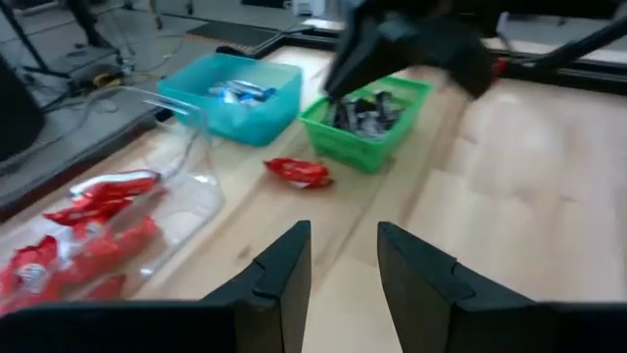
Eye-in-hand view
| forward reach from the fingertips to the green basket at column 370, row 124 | 0.268m |
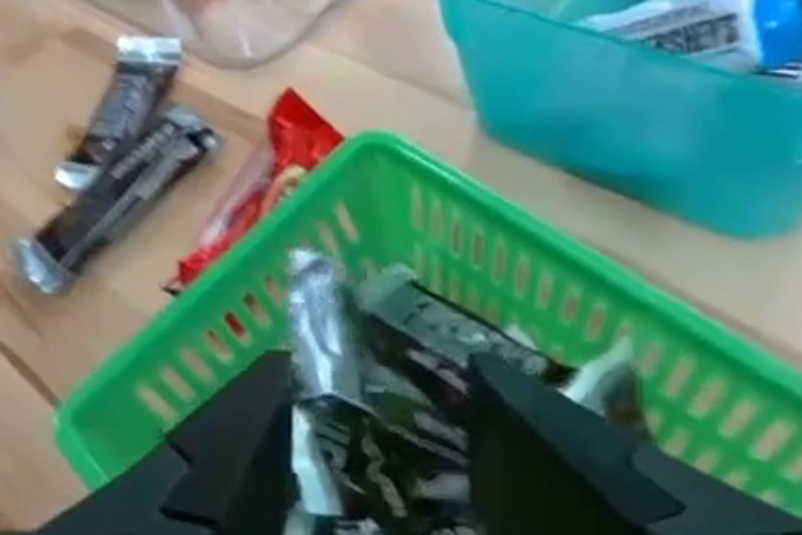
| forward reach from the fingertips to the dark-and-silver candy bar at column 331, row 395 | 0.050m |
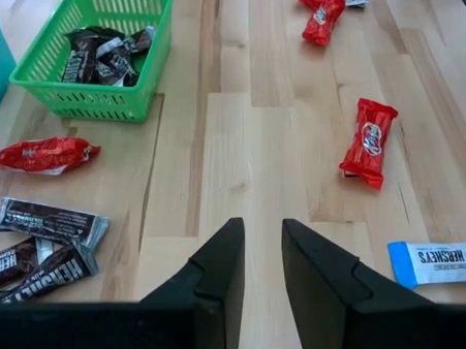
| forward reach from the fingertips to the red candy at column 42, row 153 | 0.172m |
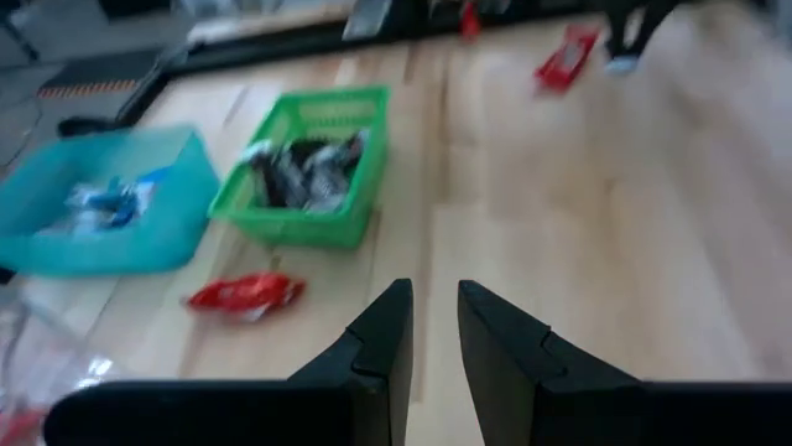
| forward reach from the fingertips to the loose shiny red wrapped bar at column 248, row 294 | 0.157m |
